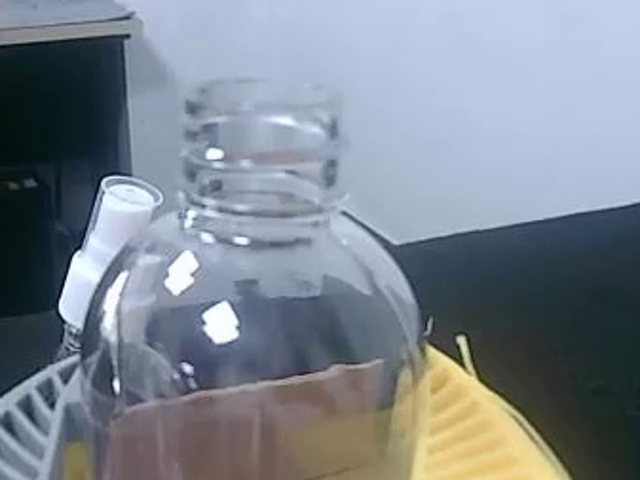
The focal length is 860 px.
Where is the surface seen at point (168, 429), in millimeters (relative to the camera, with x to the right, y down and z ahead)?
(-18, 22, 99)

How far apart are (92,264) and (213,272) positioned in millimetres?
141

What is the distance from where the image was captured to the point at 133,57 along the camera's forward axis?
1760 mm

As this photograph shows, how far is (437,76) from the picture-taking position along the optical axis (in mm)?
1216

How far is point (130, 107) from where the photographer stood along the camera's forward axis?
1.800 m

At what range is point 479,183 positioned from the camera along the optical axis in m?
1.184

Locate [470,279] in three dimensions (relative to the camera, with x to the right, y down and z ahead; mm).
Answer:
(90, 24, 539)

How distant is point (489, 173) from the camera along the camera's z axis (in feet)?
3.821

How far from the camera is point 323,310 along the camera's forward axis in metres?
0.101

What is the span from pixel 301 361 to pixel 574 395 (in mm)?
362

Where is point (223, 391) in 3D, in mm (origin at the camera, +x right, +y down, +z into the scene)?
(-11, 17, 98)

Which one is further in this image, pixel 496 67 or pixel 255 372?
pixel 496 67

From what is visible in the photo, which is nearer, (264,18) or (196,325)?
(196,325)

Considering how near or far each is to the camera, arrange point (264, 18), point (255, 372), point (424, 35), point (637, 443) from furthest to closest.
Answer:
1. point (264, 18)
2. point (424, 35)
3. point (637, 443)
4. point (255, 372)

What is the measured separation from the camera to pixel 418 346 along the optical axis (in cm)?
11.2

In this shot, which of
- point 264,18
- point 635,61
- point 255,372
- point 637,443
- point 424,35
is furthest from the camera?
point 264,18

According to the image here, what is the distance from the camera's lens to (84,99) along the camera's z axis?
1743 millimetres

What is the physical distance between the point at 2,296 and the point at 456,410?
5.136 feet

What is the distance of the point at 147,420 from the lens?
0.100 metres

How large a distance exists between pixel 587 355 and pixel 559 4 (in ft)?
2.112

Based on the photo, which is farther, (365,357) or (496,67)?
(496,67)

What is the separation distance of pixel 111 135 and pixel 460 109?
0.882 m

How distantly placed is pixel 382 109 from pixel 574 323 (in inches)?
34.93
